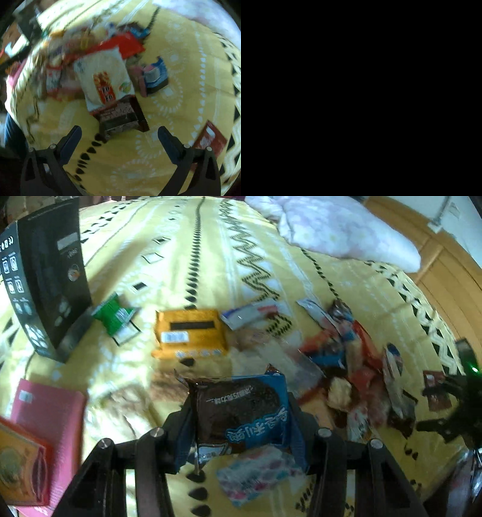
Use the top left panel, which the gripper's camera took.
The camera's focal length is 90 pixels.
Q: Depth to the dark brown printed packet at x=120, y=117, please.
A. 0.095 meters
B. 0.143 meters
A: B
Q: Check the photo: how much farther is pixel x=180, y=47 than pixel x=75, y=58?
A. 0.016 meters
B. 0.035 meters
C. 0.075 meters
A: B
Q: What is the Euclidean distance between the dark brown printed packet at x=120, y=117 and the blue-and-pink small packet at x=153, y=75?
A. 0.183 meters
B. 0.021 meters
C. 0.044 meters
D. 0.089 meters
A: D
Q: State how much farther from the camera pixel x=62, y=134 is than the red label at x=105, y=80. Report lengths in m.
A: 0.022 meters
Q: Find the distance between the red label at x=105, y=80 and pixel x=180, y=47.
A. 0.869 meters
B. 0.233 meters
C. 0.450 meters
D. 0.120 meters
A: B
Q: Give an estimate of the distance between pixel x=54, y=115 and pixel x=75, y=58.
A. 0.088 meters
B. 0.060 meters
C. 0.131 meters
A: C
